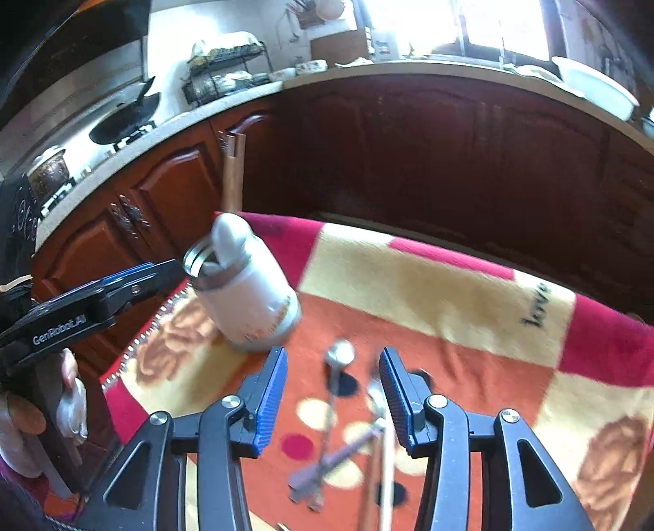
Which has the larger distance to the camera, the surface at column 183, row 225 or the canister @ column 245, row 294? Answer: The surface at column 183, row 225.
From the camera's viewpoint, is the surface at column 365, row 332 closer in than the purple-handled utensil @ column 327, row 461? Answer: No.
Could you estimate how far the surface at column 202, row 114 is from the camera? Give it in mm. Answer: 607 mm.
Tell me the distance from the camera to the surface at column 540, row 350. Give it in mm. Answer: 197 mm.
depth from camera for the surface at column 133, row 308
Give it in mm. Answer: 665 mm.
